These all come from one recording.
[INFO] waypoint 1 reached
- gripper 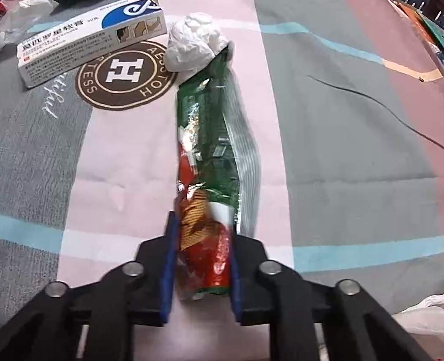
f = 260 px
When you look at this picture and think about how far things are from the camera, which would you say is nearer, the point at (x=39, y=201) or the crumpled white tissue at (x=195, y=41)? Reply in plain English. Between the point at (x=39, y=201) and the crumpled white tissue at (x=195, y=41), the one that comes first in depth is the point at (x=39, y=201).
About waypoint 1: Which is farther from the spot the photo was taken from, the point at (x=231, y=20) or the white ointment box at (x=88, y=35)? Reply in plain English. Of the point at (x=231, y=20) and the white ointment box at (x=88, y=35), the one with the larger depth is the point at (x=231, y=20).
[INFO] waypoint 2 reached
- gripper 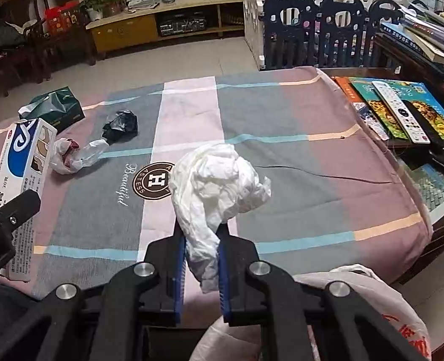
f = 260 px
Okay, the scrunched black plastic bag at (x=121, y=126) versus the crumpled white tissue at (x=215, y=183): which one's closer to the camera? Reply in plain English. Depth-wise, of the scrunched black plastic bag at (x=121, y=126) and the crumpled white tissue at (x=215, y=183), the nearer is the crumpled white tissue.
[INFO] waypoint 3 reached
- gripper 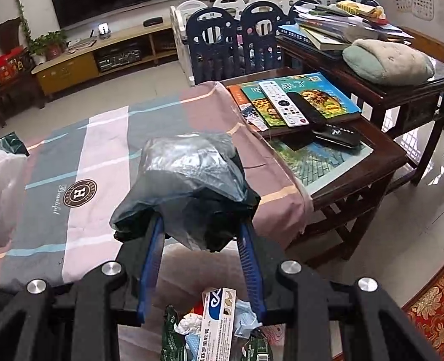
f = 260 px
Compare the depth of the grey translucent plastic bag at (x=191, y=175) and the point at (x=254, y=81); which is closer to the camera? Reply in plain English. Comparing how far the grey translucent plastic bag at (x=191, y=175) and the point at (x=254, y=81) are from the camera, the nearer is the grey translucent plastic bag at (x=191, y=175).
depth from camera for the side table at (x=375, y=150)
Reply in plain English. The picture puts the side table at (x=375, y=150) at a depth of 490 mm.
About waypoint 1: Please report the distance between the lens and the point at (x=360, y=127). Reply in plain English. Judging by eye, the point at (x=360, y=127) is 186 mm from the camera.
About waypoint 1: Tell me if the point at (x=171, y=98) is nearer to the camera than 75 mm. no
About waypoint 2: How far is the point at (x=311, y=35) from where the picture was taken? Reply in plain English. Along the camera's viewing axis, the point at (x=311, y=35) is 1427 mm out.
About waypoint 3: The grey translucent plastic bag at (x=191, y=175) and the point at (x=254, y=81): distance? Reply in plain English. The grey translucent plastic bag at (x=191, y=175) and the point at (x=254, y=81) sit about 728 mm from each other.
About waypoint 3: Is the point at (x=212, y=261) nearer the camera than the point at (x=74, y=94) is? yes
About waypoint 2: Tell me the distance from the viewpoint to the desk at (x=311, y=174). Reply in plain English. Relative to the camera, the desk at (x=311, y=174) sits at a depth of 393 mm.
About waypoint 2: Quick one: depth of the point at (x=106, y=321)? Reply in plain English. The distance from the camera to the point at (x=106, y=321) is 57 mm.
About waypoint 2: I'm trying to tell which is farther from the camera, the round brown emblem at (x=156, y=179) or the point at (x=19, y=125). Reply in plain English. Of the two, the round brown emblem at (x=156, y=179) and the point at (x=19, y=125), the farther is the round brown emblem at (x=156, y=179).
